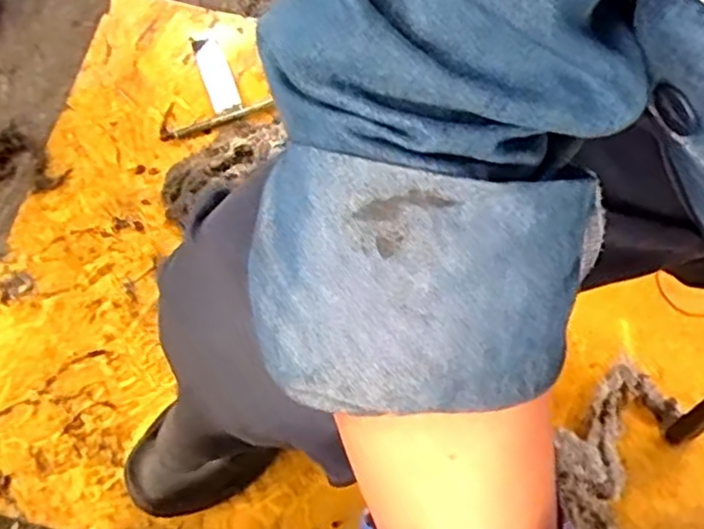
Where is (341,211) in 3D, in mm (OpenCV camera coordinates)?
(-3, -15, 192)

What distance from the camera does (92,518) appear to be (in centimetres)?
63.8

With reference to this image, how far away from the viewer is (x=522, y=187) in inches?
7.41

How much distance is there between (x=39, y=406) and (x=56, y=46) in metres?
0.424

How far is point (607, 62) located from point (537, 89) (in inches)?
0.75

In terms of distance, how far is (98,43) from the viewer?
31.00 inches

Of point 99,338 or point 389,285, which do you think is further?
point 99,338

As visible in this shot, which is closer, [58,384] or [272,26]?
[272,26]

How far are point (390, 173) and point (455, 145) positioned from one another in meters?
0.019

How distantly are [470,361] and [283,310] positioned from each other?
58mm

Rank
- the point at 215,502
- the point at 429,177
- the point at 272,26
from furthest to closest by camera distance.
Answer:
the point at 215,502
the point at 272,26
the point at 429,177

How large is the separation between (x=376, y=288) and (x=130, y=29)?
28.36 inches

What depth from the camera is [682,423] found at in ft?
2.193

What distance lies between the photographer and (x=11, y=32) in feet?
2.644

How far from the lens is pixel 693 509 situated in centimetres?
66.9

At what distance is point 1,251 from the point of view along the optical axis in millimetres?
727

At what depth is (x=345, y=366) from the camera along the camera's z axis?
0.200 meters

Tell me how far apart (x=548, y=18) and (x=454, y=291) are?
73 mm

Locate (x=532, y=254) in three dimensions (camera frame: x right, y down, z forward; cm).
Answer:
(5.0, -0.3, 19.5)

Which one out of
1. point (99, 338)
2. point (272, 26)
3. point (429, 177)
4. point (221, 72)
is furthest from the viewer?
point (221, 72)

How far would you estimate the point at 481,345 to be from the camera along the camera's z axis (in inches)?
7.68

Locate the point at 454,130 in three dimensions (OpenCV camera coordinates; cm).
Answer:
(2.7, -3.5, 17.8)

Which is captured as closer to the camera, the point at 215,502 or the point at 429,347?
the point at 429,347
